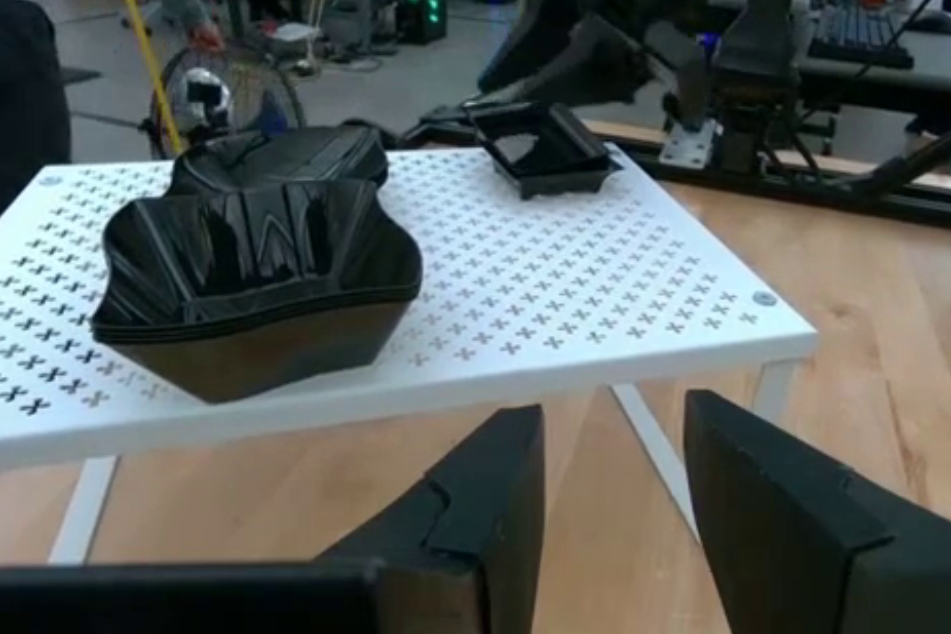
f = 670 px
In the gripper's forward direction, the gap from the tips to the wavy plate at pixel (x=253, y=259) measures 13.0 cm.
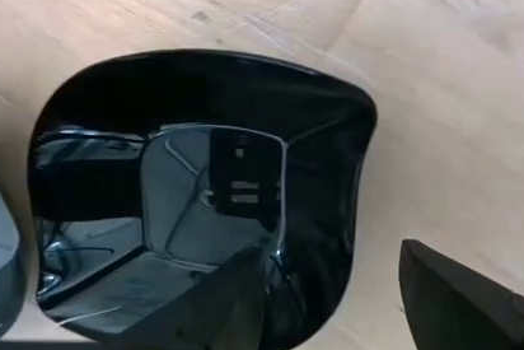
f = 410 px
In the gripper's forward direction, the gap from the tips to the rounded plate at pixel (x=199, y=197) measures 0.6 cm.
